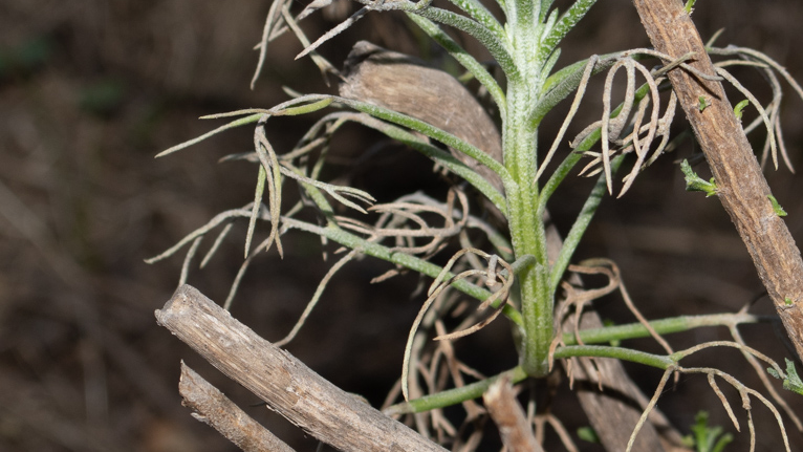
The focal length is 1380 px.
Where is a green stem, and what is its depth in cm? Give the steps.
Pixel: (527, 203)
Endpoints: (518, 18), (537, 373)
Apparent span = sqrt((537 - 518)**2 + (373 - 18)**2) = 356 px
Physical span ~ 5.4 cm
Depth = focal length * physical span / apparent span = 1380 * 5.4 / 356 = 20.9 cm
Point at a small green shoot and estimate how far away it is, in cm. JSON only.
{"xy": [707, 439], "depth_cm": 24.5}
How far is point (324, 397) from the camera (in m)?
0.190
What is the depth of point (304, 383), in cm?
19.0
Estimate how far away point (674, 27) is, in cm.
19.1
